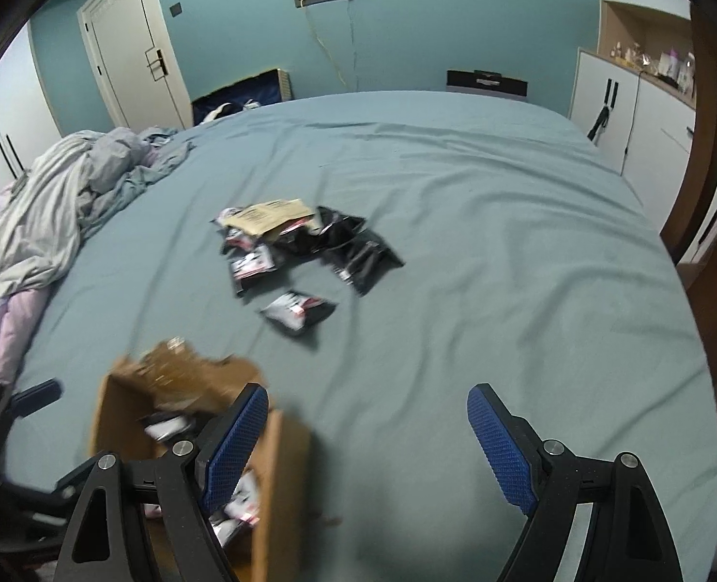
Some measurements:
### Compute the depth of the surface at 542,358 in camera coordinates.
about 22.1 cm

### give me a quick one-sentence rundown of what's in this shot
A bed with a pale blue-green sheet has a pile of small black and silver packets and an open cardboard box on it, with blue-padded gripper fingers in the foreground and white cabinets and a door behind.

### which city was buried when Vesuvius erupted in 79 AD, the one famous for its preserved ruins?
It was Pompeii.

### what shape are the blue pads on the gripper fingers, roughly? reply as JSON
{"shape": "rectangular"}

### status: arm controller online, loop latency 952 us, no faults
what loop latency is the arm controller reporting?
The loop latency is 952 us.

